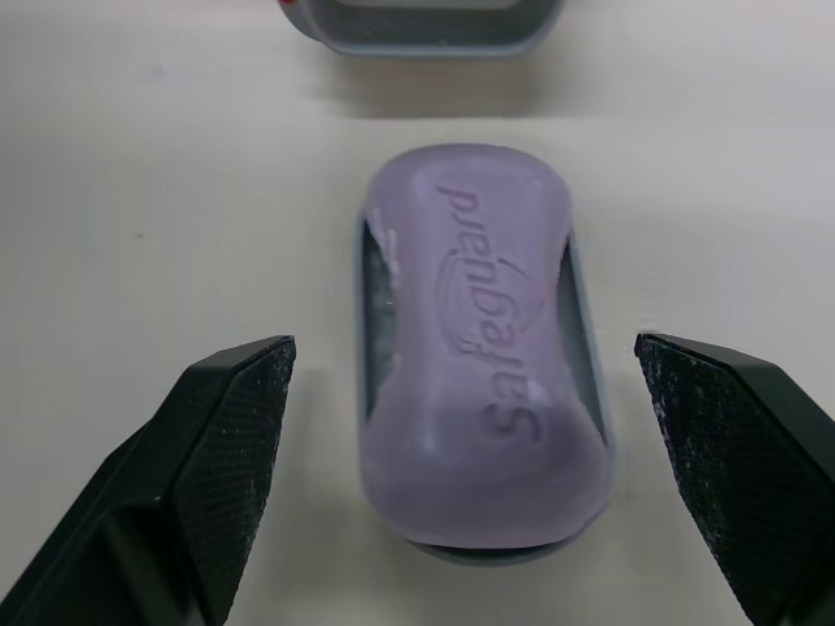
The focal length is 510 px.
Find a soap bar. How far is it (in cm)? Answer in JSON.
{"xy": [480, 377], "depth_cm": 9.1}
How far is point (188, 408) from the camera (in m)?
0.066
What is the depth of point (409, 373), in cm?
9.6
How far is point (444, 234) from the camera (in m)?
0.106
